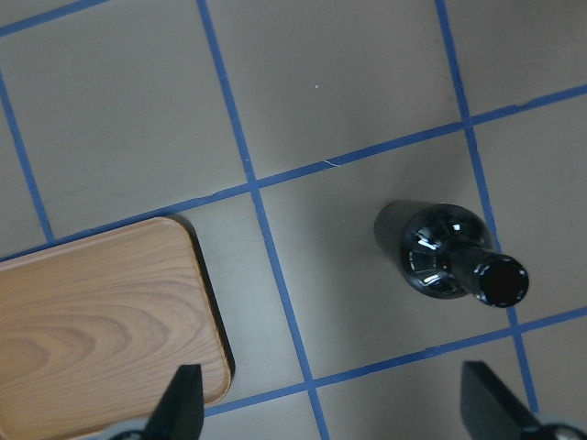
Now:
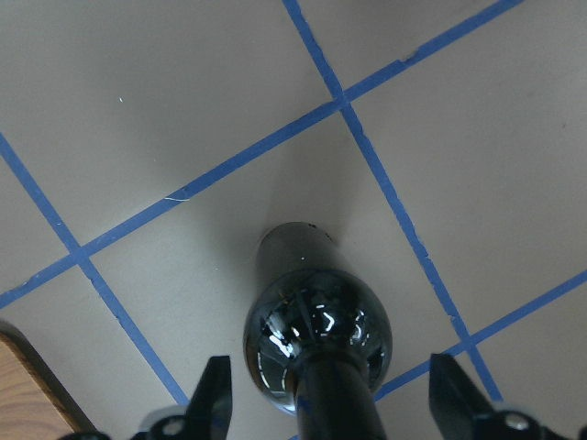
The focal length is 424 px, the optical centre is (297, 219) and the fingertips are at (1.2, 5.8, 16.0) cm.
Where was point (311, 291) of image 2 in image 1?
[448, 216]
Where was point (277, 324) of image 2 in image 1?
[425, 233]
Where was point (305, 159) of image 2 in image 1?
[430, 157]
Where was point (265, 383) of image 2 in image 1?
[412, 268]
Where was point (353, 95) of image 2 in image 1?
[476, 121]
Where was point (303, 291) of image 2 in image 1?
[442, 216]
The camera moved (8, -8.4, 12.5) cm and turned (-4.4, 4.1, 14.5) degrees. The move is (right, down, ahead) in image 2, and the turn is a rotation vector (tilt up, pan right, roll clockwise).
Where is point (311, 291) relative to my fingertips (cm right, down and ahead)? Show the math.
Match in image 1: (448, 216)
Lens distortion: small
Without the rotation = (448, 216) rotated by (4.4, -4.1, -14.5) degrees = (406, 151)
Shift in y = 151 − 291 = -140 px
Pixels from centre = 151 − 219 = -68 px
Depth = (focal length × move down − pixels from centre × move ahead) ÷ shift = (424 × (-8.4) − (-68) × 12.5) ÷ (-140) = (-3561.6 − (-850)) ÷ (-140) = -2711.6 ÷ (-140) = 19.4 cm
Right of the camera = (x − centre x) × depth ÷ focal length = (311 − 297) × 19.4 ÷ 424 = 0.6 cm
Down from the camera = (y − centre y) × depth ÷ focal length = (291 − 219) × 19.4 ÷ 424 = 3.3 cm
From the fingertips = (right, down, depth) − fingertips = (0.6, 3.3, 19.4) − (1.2, 5.8, 16.0) = (-0.6, -2.5, 3.4) cm
Between the fingers? no
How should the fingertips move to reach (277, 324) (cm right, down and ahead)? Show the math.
Match in image 1: (425, 233)
Lens distortion: small
Without the rotation = (425, 233) rotated by (4.4, -4.1, -14.5) degrees = (389, 173)
Shift in y = 173 − 324 = -151 px
Pixels from centre = 173 − 219 = -46 px
Depth = (focal length × move down − pixels from centre × move ahead) ÷ shift = (424 × (-8.4) − (-46) × 12.5) ÷ (-151) = (-3561.6 − (-575)) ÷ (-151) = -2986.6 ÷ (-151) = 19.8 cm
Right of the camera = (x − centre x) × depth ÷ focal length = (277 − 297) × 19.8 ÷ 424 = -0.9 cm
Down from the camera = (y − centre y) × depth ÷ focal length = (324 − 219) × 19.8 ÷ 424 = 4.9 cm
From the fingertips = (right, down, depth) − fingertips = (-0.9, 4.9, 19.8) − (1.2, 5.8, 16.0) = (-2.1, -0.9, 3.8) cm
Between the fingers? no
